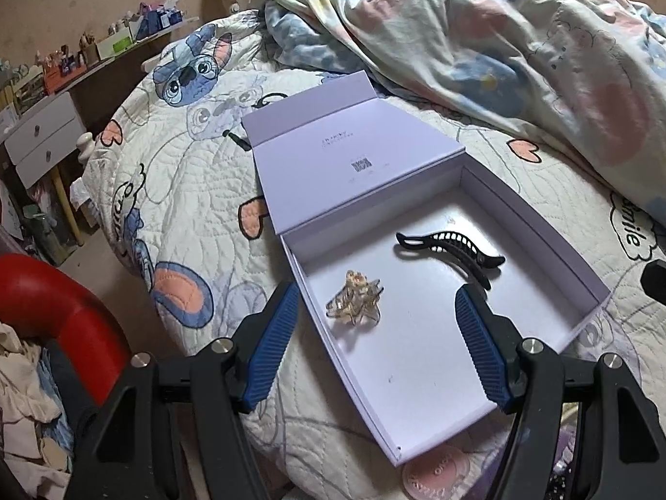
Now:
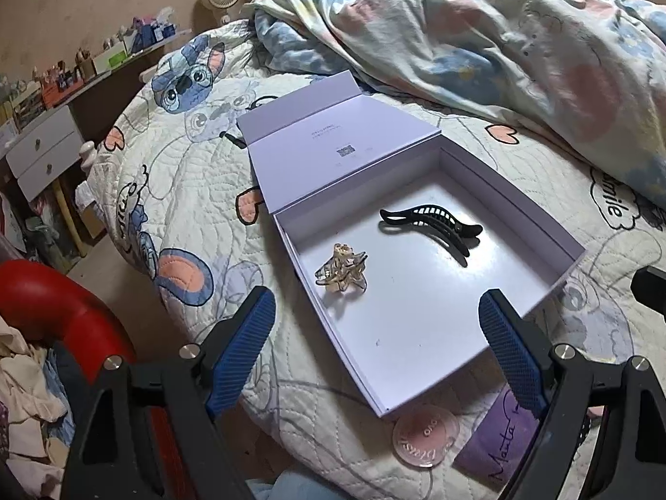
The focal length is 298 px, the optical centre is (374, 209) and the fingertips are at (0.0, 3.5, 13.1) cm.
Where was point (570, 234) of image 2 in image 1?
[590, 267]
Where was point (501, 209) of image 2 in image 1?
[524, 237]
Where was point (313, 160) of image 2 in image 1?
[324, 172]
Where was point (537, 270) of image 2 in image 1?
[559, 307]
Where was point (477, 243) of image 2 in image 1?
[498, 274]
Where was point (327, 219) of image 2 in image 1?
[339, 240]
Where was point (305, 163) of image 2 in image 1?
[316, 175]
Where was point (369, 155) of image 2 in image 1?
[387, 171]
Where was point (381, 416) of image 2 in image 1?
[392, 457]
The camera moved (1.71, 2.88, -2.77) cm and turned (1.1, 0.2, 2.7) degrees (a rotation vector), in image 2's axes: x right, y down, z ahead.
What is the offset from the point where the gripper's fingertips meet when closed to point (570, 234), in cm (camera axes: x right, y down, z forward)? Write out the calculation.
Same point in image 1: (590, 267)
Lens distortion: too large to triangulate
Estimated depth ≈ 22.9 cm
Right of the camera ≈ 17.9 cm
Down from the camera ≈ 2.3 cm
Offset = (right, down, depth) - fingertips = (17.9, 2.3, 22.9) - (0.0, 3.5, 13.1) = (17.9, -1.2, 9.8) cm
Between the fingers? no
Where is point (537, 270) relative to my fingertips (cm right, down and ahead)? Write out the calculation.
Same point in image 1: (559, 307)
Lens distortion: too large to triangulate
Estimated depth ≈ 26.9 cm
Right of the camera ≈ 16.8 cm
Down from the camera ≈ 6.3 cm
Offset = (right, down, depth) - fingertips = (16.8, 6.3, 26.9) - (0.0, 3.5, 13.1) = (16.8, 2.8, 13.8) cm
Between the fingers? no
